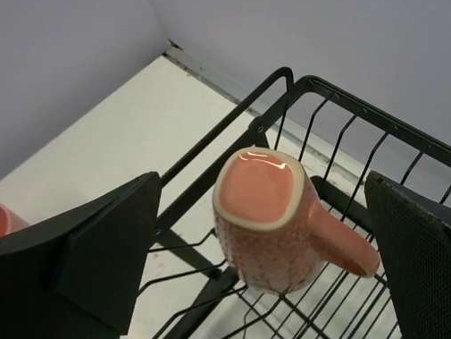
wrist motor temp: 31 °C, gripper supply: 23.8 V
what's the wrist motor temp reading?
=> The wrist motor temp is 31 °C.
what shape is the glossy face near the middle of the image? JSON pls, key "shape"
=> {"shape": "rounded square"}
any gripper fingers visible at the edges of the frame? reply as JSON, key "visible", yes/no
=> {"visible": "yes"}
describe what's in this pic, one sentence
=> A pink mug with a cream-coloured edge sits on a dark wire rack over a white surface, with dark gripper fingers on either side of it.
